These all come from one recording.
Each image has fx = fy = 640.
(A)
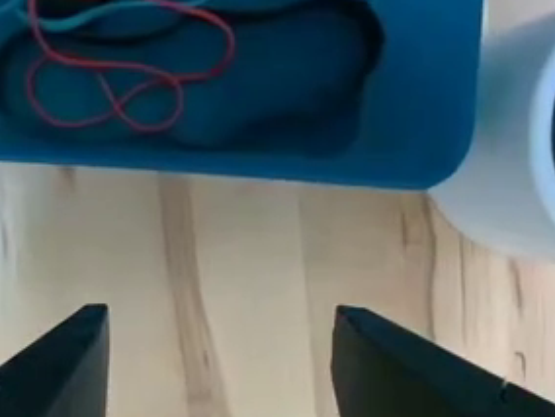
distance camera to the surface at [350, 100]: 26 centimeters
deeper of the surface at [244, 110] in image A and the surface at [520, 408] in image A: the surface at [244, 110] in image A
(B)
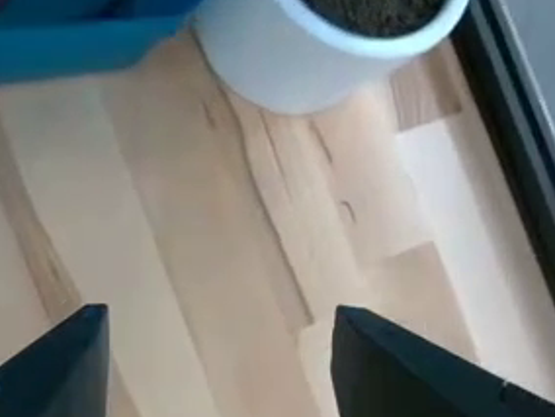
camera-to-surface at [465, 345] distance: 33 centimeters
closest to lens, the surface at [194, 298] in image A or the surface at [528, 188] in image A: the surface at [528, 188] in image A
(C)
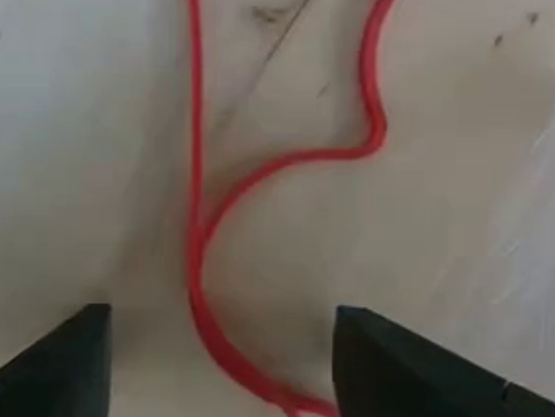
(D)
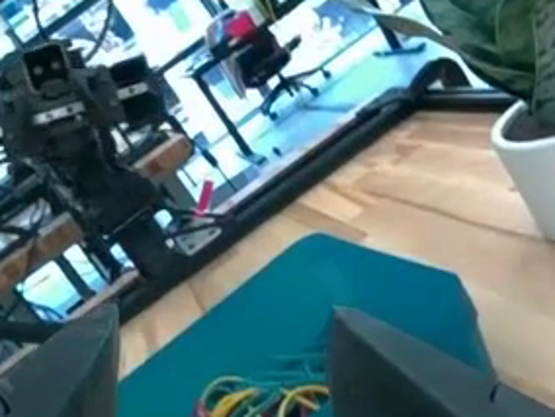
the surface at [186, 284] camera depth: 74 centimeters
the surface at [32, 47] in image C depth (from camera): 9 centimeters
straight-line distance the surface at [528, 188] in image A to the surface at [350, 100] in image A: 8 centimeters
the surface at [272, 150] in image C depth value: 10 centimeters
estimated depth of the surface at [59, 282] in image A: 24 centimeters
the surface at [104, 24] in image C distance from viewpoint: 10 centimeters
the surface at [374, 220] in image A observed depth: 28 centimeters
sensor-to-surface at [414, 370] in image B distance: 9 centimeters
